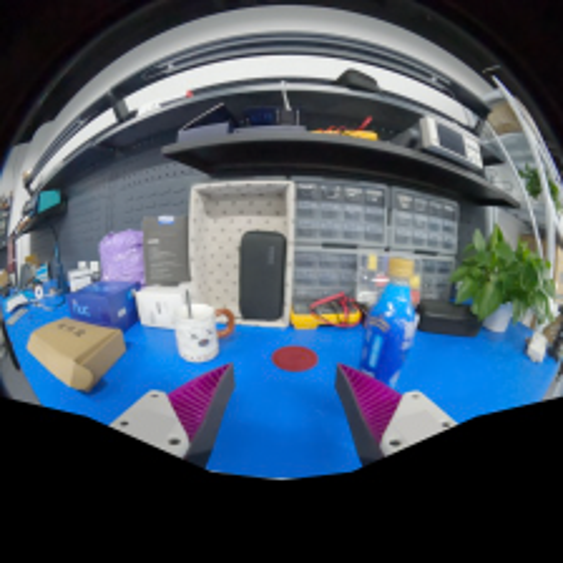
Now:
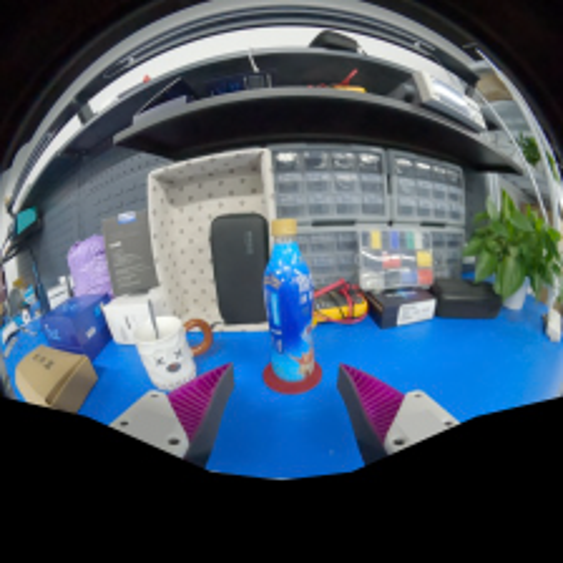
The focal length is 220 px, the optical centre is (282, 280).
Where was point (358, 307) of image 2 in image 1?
[352, 316]
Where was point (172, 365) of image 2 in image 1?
[202, 340]
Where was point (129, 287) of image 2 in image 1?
[160, 279]
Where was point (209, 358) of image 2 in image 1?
[229, 342]
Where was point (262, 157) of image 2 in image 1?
[288, 188]
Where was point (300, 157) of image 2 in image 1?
[317, 188]
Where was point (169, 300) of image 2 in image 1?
[198, 294]
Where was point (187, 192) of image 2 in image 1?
[221, 206]
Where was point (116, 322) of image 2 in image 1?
[147, 307]
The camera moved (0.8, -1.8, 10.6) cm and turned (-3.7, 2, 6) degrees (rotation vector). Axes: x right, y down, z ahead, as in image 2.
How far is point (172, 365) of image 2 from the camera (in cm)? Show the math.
Match in image 1: (202, 340)
Lens distortion: too large to triangulate
Depth by eye: about 25.7 cm
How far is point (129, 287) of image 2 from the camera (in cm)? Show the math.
Match in image 1: (160, 279)
Lens distortion: too large to triangulate
Depth by eye: about 43.5 cm
